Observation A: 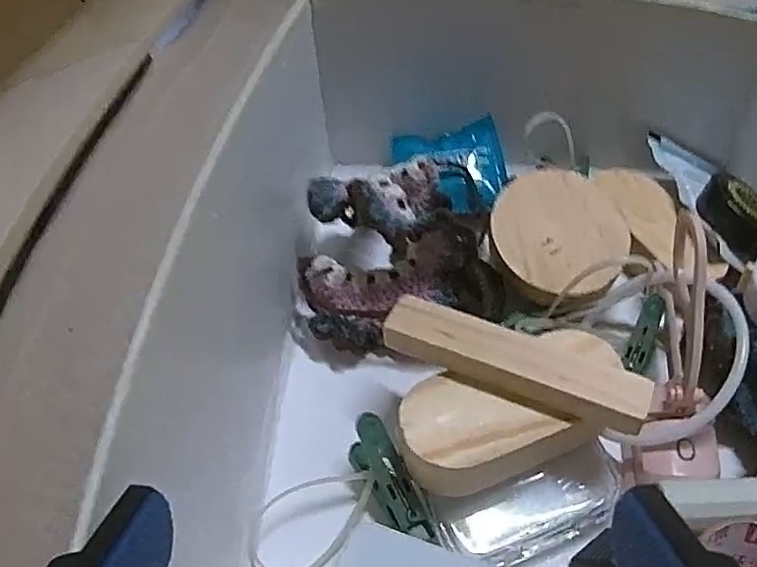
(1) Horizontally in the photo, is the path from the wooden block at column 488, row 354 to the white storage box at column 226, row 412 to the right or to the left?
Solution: Left.
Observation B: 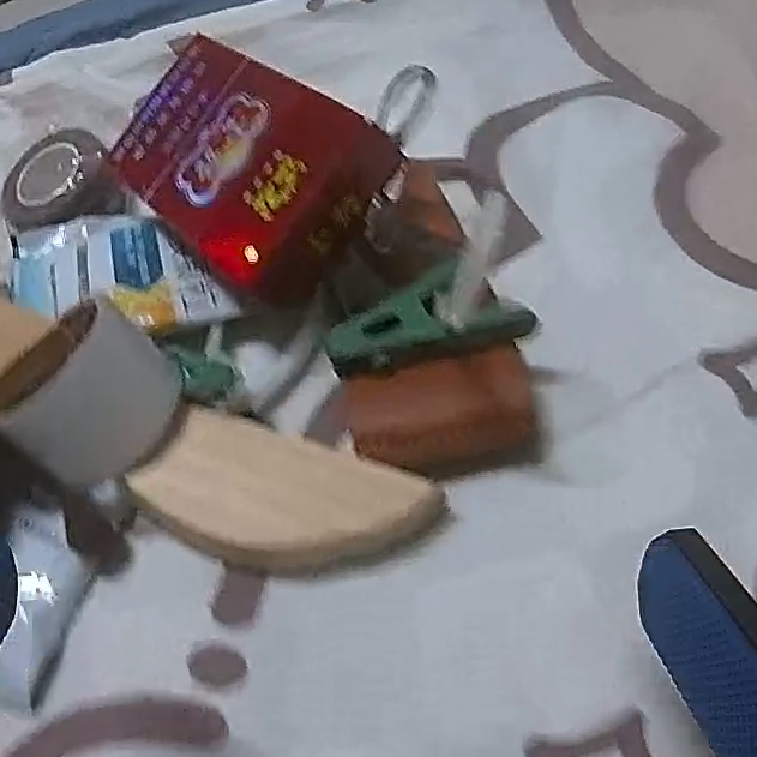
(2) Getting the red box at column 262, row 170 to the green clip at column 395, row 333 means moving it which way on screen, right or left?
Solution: Right.
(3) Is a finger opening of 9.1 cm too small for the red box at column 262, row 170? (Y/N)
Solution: N.
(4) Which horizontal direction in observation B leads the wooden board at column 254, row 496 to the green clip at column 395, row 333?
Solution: Right.
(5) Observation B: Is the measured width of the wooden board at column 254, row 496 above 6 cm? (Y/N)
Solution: N.
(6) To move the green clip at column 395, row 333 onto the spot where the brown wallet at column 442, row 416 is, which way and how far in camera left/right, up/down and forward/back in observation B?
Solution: Right: 1.0 cm / down: 1.9 cm / back: 0.9 cm.
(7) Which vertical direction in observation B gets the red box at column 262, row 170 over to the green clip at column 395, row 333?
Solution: Down.
